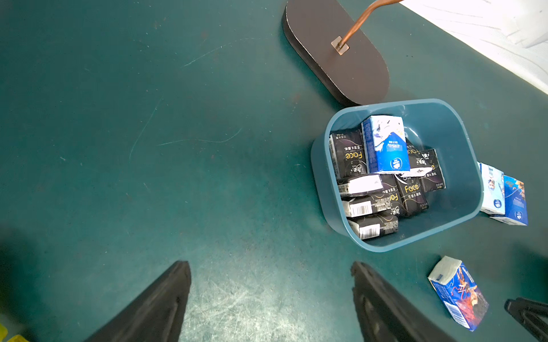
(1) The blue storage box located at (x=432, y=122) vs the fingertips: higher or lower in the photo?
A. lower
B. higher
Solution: B
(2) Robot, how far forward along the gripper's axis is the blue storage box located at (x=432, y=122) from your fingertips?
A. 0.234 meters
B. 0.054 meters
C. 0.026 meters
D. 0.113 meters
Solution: A
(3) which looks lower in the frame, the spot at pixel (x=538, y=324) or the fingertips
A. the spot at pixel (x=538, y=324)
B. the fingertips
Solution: A
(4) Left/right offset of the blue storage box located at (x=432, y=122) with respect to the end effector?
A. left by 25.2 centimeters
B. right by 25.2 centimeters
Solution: B
